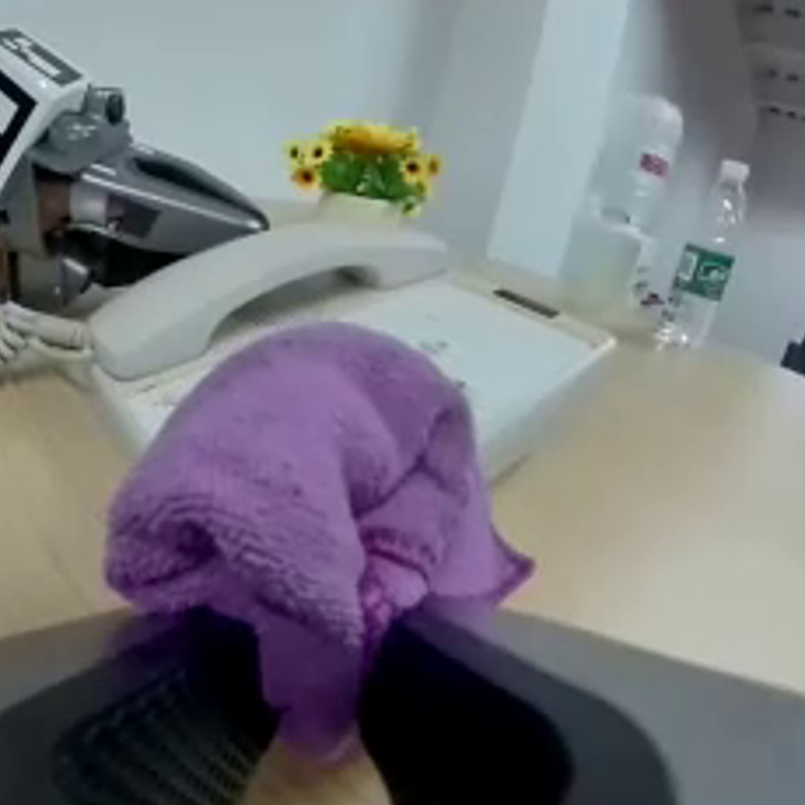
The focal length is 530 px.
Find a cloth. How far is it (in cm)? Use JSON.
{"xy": [313, 491], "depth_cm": 8.3}
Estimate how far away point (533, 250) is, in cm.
141.1
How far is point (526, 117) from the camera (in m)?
1.184
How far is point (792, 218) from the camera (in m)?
4.132
